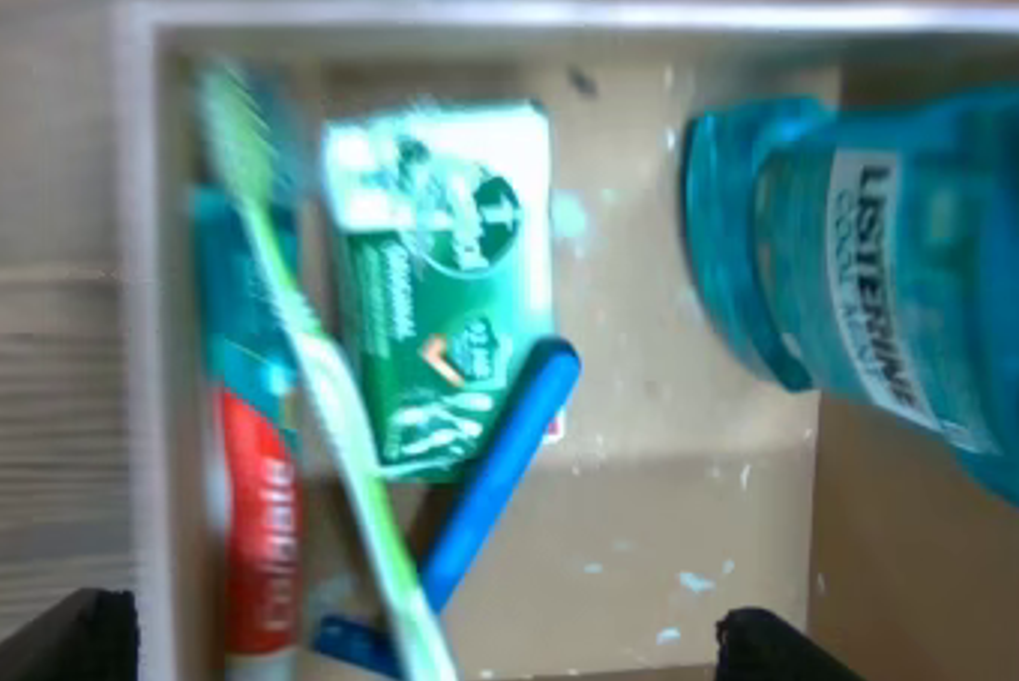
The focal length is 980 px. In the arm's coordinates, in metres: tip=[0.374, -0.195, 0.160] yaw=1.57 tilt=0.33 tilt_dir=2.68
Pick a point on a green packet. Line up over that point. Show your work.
Green packet: at (433, 166)
Spot straight below the gripper: (329, 351)
Offset right in the picture ≈ 0.024 m
Offset up in the picture ≈ 0.043 m
Picture right, in the arm's axes = (cos(yaw), sin(yaw)) = (cos(1.57), sin(1.57)) = (0.001, 1.000)
Picture up, in the arm's axes = (-sin(yaw), cos(yaw)) = (-1.000, 0.001)
Move = offset right · picture right + offset up · picture up = 0.024 · (0.001, 1.000) + 0.043 · (-1.000, 0.001) = (-0.043, 0.024) m
Target = tip + move = (0.374, -0.195) + (-0.043, 0.024) = (0.331, -0.171) m
Distance to move = √((-0.043)² + 0.024²) = 0.049 m
Lined up to begin with (within 0.02 m)? 0.049 ≥ 0.02, so no
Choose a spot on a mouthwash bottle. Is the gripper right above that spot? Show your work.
Mouthwash bottle: at (951, 250)
Spot straight below the gripper: (329, 351)
Offset right in the picture ≈ 0.100 m
Offset up in the picture ≈ 0.032 m
Picture right, in the arm's axes = (cos(yaw), sin(yaw)) = (cos(1.57), sin(1.57)) = (0.001, 1.000)
Picture up, in the arm's axes = (-sin(yaw), cos(yaw)) = (-1.000, 0.001)
Move = offset right · picture right + offset up · picture up = 0.100 · (0.001, 1.000) + 0.032 · (-1.000, 0.001) = (-0.032, 0.100) m
Target = tip + move = (0.374, -0.195) + (-0.032, 0.100) = (0.342, -0.095) m
Distance to move = √((-0.032)² + 0.100²) = 0.105 m
Lined up (within 0.02 m)? 0.105 ≥ 0.02, so no
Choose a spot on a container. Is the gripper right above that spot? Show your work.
Container: at (726, 493)
Spot straight below the gripper: (329, 351)
Offset right in the picture ≈ 0.117 m
Offset up in the picture ≈ -0.052 m
Picture right, in the arm's axes = (cos(yaw), sin(yaw)) = (cos(1.57), sin(1.57)) = (0.001, 1.000)
Picture up, in the arm's axes = (-sin(yaw), cos(yaw)) = (-1.000, 0.001)
Move = offset right · picture right + offset up · picture up = 0.117 · (0.001, 1.000) + (-0.052) · (-1.000, 0.001) = (0.052, 0.117) m
Target = tip + move = (0.374, -0.195) + (0.052, 0.117) = (0.426, -0.078) m
Distance to move = √(0.052² + 0.117²) = 0.128 m
Lined up (within 0.02 m)? 0.128 ≥ 0.02, so no
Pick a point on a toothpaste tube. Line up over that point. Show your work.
Toothpaste tube: at (247, 346)
Spot straight below the gripper: (329, 351)
Offset right in the picture ≈ -0.018 m
Offset up in the picture ≈ 0.001 m
Picture right, in the arm's axes = (cos(yaw), sin(yaw)) = (cos(1.57), sin(1.57)) = (0.001, 1.000)
Picture up, in the arm's axes = (-sin(yaw), cos(yaw)) = (-1.000, 0.001)
Move = offset right · picture right + offset up · picture up = -0.018 · (0.001, 1.000) + 0.001 · (-1.000, 0.001) = (-0.001, -0.018) m
Target = tip + move = (0.374, -0.195) + (-0.001, -0.018) = (0.373, -0.213) m
Distance to move = √((-0.001)² + (-0.018)²) = 0.018 m
Lined up to begin with (within 0.02 m)? 0.018 < 0.02, so yes
